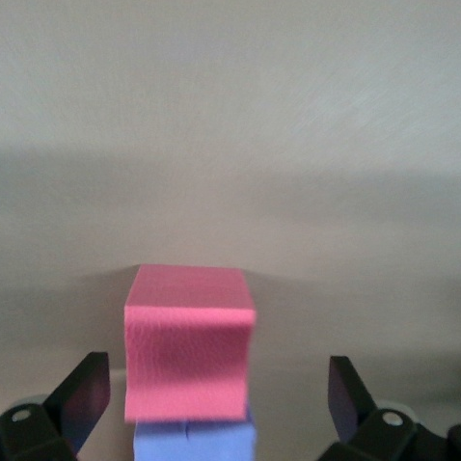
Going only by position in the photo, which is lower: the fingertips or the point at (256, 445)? The point at (256, 445)
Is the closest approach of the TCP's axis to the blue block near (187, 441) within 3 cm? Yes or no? No
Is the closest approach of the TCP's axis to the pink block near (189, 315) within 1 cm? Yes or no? No
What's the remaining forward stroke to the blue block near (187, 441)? 18 mm
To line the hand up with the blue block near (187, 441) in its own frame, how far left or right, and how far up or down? Left 17 mm and down 43 mm
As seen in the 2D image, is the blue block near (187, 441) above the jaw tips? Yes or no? No
